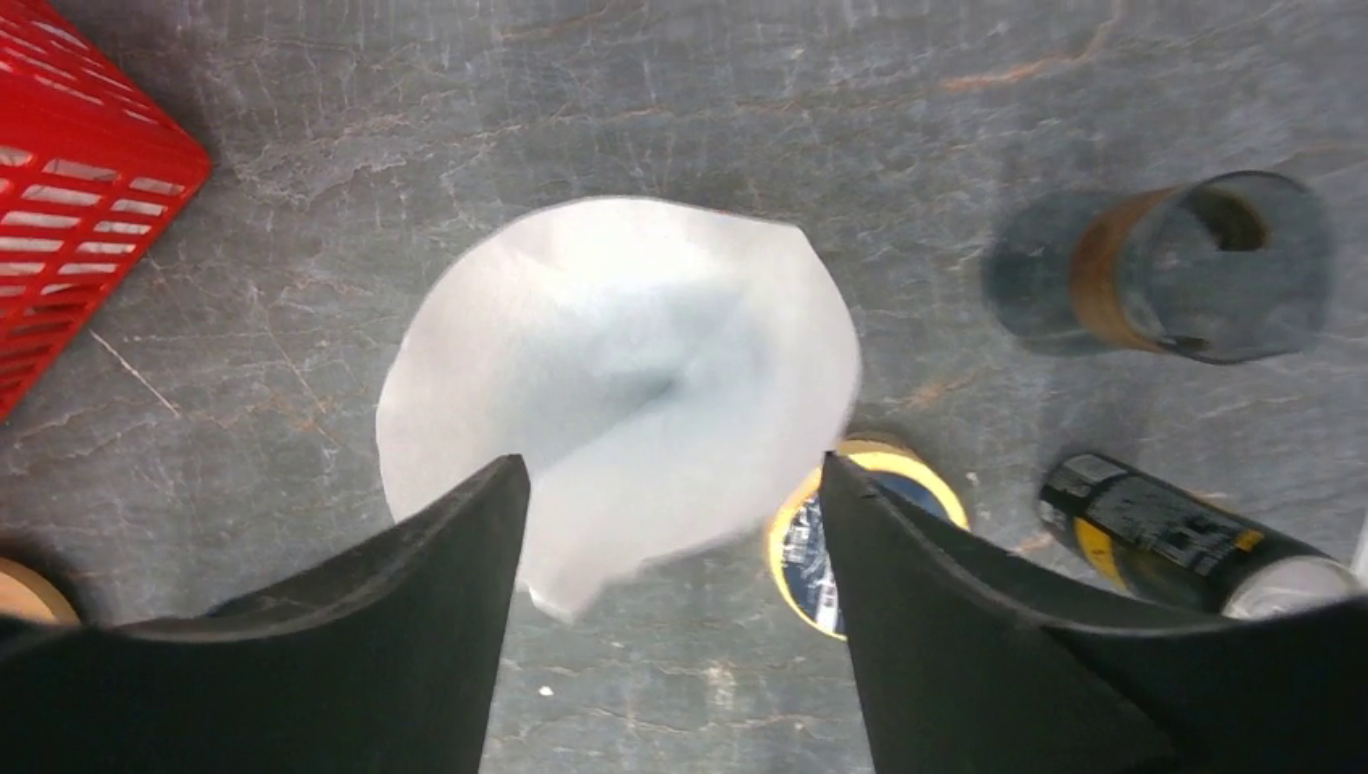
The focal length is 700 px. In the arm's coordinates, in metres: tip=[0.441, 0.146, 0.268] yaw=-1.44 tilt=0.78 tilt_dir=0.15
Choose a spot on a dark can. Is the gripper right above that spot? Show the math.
Dark can: at (1194, 557)
Going straight down, the gripper lands at: (675, 445)
Offset right in the picture ≈ 0.208 m
Offset up in the picture ≈ -0.067 m
Picture right, in the arm's axes = (cos(yaw), sin(yaw)) = (cos(-1.44), sin(-1.44)) = (0.130, -0.991)
Picture up, in the arm's axes = (-sin(yaw), cos(yaw)) = (0.991, 0.130)
Move = offset right · picture right + offset up · picture up = 0.208 · (0.130, -0.991) + (-0.067) · (0.991, 0.130) = (-0.039, -0.215) m
Goal = tip + move = (0.441, 0.146) + (-0.039, -0.215) = (0.402, -0.069) m
Length of the move = √((-0.039)² + (-0.215)²) = 0.219 m
Lined up (within 0.02 m)? 0.219 ≥ 0.02, so no
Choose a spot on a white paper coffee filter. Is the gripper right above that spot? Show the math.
White paper coffee filter: at (629, 347)
Going straight down, the gripper lands at: (675, 445)
Offset right in the picture ≈ -0.011 m
Offset up in the picture ≈ 0.025 m
Picture right, in the arm's axes = (cos(yaw), sin(yaw)) = (cos(-1.44), sin(-1.44)) = (0.130, -0.991)
Picture up, in the arm's axes = (-sin(yaw), cos(yaw)) = (0.991, 0.130)
Move = offset right · picture right + offset up · picture up = -0.011 · (0.130, -0.991) + 0.025 · (0.991, 0.130) = (0.023, 0.014) m
Goal = tip + move = (0.441, 0.146) + (0.023, 0.014) = (0.464, 0.160) m
Length of the move = √(0.023² + 0.014²) = 0.027 m
Lined up (within 0.02 m)? 0.027 ≥ 0.02, so no
